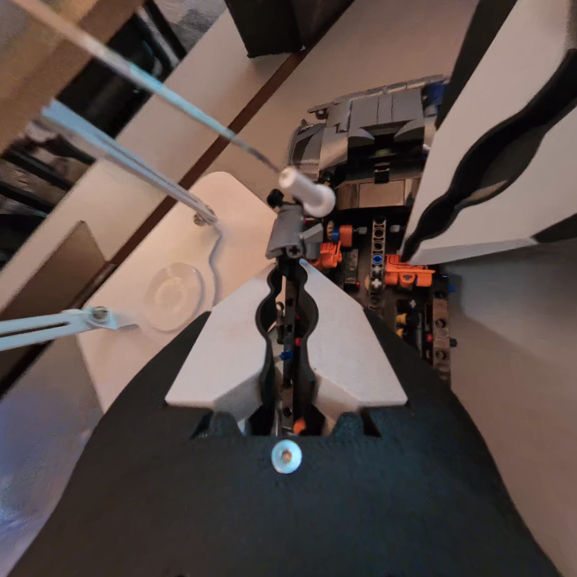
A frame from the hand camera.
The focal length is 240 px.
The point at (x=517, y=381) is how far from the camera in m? 0.129
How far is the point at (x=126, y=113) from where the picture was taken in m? 0.927
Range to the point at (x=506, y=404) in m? 0.129
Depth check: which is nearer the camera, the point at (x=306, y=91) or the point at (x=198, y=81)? point at (x=306, y=91)
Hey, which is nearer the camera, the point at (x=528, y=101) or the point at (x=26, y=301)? point at (x=528, y=101)
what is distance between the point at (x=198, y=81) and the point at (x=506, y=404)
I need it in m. 0.424
